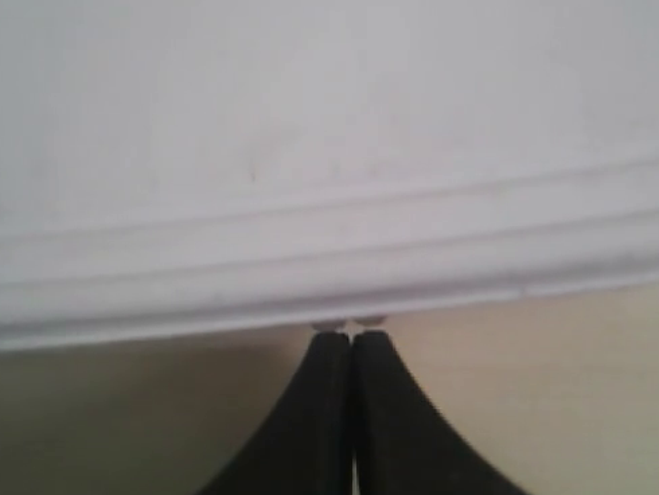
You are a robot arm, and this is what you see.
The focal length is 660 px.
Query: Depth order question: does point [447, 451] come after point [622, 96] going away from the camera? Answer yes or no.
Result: No.
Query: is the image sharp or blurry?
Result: It's blurry overall, with soft edges and little fine detail.
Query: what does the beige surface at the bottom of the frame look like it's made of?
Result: Can't say for sure, it's too blurry, but it looks like a smooth, plain material such as wood or laminate.
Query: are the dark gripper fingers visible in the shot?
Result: Yes, they come up from the bottom edge near the middle.
